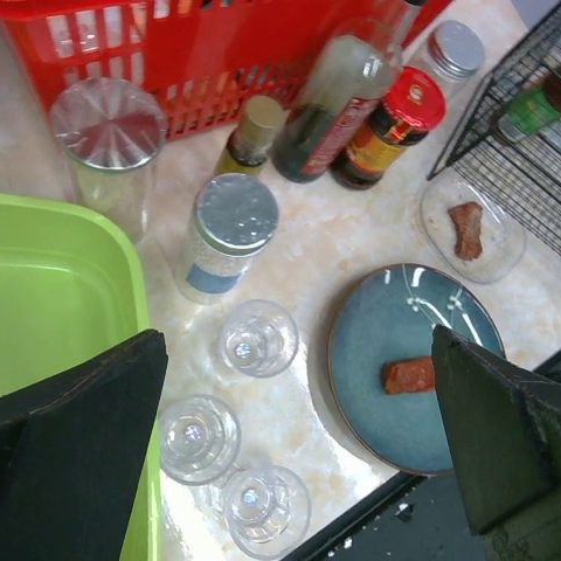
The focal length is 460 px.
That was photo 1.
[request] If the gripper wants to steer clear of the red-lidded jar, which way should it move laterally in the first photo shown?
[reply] left
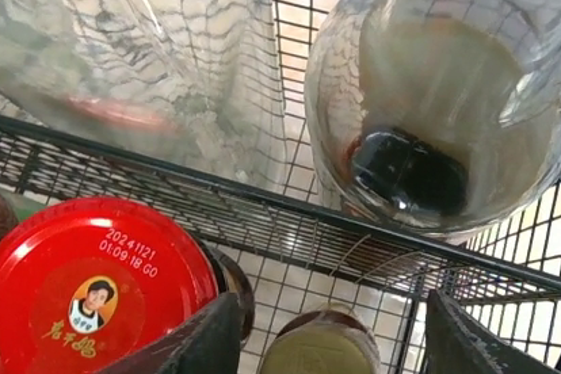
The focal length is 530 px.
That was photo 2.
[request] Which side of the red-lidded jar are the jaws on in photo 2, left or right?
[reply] right
